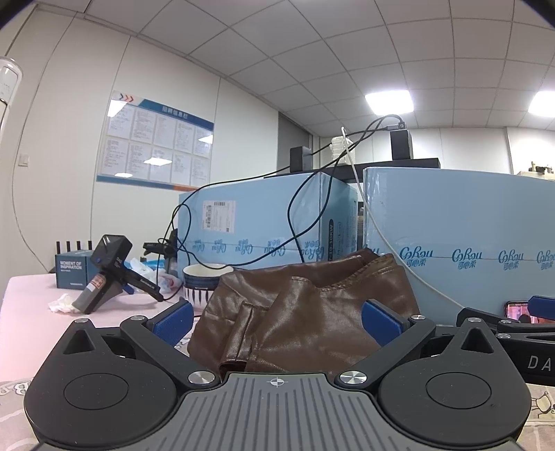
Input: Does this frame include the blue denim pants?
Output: no
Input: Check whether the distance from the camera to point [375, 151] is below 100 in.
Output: no
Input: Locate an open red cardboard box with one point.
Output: not visible
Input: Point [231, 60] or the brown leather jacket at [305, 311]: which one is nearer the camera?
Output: brown leather jacket at [305, 311]
